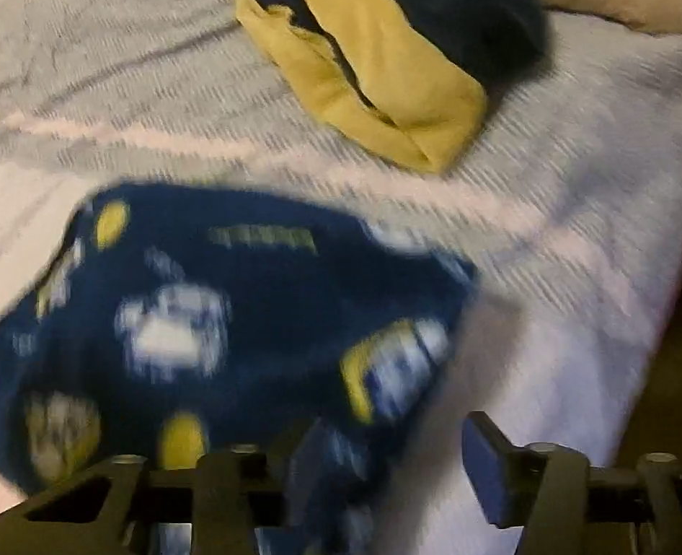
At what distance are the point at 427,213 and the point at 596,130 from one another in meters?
0.145

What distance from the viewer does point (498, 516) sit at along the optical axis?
0.087 metres

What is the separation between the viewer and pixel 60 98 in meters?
0.595

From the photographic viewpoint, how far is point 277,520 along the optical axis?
0.278ft

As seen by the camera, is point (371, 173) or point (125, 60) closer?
point (371, 173)

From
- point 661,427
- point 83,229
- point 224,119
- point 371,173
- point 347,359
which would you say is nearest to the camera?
point 347,359

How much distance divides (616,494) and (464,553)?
8.26 inches

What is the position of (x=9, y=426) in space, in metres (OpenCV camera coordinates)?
(-0.208, 0.090, 0.281)

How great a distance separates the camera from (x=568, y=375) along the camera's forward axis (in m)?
0.291

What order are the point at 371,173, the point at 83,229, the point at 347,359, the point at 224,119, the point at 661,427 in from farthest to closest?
the point at 661,427 → the point at 224,119 → the point at 371,173 → the point at 83,229 → the point at 347,359

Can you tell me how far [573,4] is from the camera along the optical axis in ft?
1.341

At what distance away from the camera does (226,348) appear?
0.265 metres

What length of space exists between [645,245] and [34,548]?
0.387 m

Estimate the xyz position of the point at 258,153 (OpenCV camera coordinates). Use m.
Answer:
(-0.071, -0.106, 0.449)

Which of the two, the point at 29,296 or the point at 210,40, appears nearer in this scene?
the point at 29,296

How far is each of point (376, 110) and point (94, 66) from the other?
426mm

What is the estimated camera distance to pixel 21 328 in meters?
0.313

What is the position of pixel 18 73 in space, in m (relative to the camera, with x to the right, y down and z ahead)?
(-0.468, -0.294, 0.636)

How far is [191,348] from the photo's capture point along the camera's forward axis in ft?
0.879

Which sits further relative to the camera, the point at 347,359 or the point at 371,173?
the point at 371,173

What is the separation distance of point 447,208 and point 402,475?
176mm

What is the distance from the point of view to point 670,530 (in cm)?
5.8

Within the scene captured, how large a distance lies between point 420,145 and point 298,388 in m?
0.199
